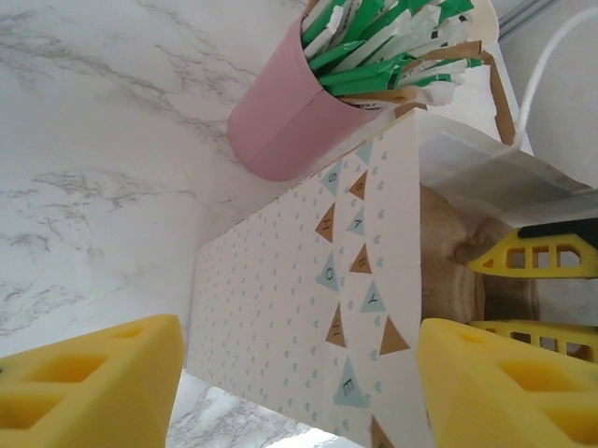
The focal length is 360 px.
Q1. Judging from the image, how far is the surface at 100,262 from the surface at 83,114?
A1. 13.7 cm

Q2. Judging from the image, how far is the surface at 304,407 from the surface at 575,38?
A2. 89.0 cm

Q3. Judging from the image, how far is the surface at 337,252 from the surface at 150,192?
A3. 24.1 cm

